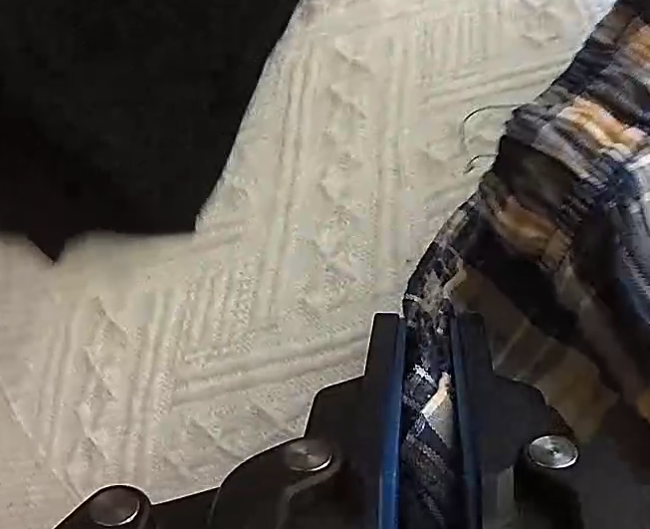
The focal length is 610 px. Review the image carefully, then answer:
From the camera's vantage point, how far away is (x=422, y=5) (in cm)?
19.5

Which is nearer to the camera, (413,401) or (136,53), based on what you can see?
(413,401)

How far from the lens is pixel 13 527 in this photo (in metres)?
0.152

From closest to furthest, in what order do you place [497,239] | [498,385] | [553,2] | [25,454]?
1. [498,385]
2. [497,239]
3. [25,454]
4. [553,2]

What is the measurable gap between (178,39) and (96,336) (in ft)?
0.304

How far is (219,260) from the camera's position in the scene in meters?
0.172

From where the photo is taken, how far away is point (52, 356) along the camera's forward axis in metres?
0.171

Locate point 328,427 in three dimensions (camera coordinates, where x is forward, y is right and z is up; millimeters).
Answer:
(94, 0, -26)

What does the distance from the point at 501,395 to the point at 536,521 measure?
0.089 feet

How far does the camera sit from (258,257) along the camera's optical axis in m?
0.169

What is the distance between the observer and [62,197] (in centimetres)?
17.9

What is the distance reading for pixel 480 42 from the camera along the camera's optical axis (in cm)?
18.3

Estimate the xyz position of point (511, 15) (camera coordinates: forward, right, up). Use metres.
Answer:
(0.185, 0.061, 0.082)

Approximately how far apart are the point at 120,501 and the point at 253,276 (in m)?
0.097

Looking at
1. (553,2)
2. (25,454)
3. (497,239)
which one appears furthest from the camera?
(553,2)

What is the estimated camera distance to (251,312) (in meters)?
0.163

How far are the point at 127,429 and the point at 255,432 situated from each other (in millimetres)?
37

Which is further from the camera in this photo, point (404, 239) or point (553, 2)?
point (553, 2)

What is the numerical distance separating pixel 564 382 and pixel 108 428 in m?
0.118

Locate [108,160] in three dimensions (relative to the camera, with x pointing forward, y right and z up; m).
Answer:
(0.165, -0.062, 0.027)

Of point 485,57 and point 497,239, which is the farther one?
point 485,57

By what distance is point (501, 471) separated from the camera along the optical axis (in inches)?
3.06

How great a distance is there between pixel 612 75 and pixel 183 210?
0.120m
